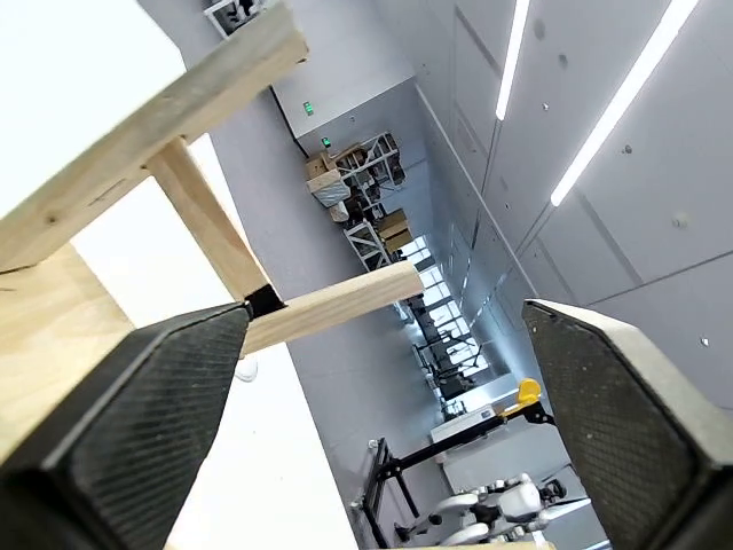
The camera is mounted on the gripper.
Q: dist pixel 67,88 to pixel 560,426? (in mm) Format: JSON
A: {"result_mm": 516}
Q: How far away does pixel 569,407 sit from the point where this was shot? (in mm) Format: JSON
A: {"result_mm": 77}
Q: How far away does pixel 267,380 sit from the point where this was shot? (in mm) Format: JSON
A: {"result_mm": 459}
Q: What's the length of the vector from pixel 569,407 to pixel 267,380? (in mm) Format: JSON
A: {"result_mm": 437}
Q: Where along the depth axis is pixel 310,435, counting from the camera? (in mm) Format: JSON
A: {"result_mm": 504}
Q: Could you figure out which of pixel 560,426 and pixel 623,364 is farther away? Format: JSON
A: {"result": "pixel 560,426"}
